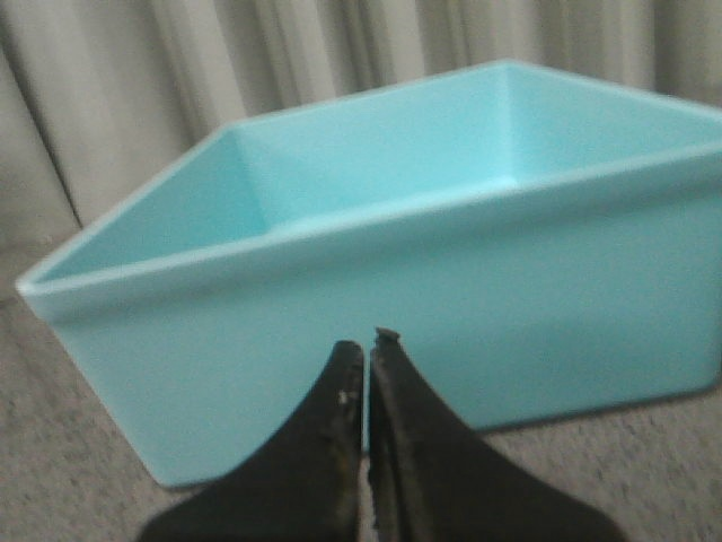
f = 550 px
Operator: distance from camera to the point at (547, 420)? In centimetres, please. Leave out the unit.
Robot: 21.3
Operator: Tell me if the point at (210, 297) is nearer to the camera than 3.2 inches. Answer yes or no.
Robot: no
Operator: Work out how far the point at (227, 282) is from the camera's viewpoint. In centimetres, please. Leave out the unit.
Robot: 17.3
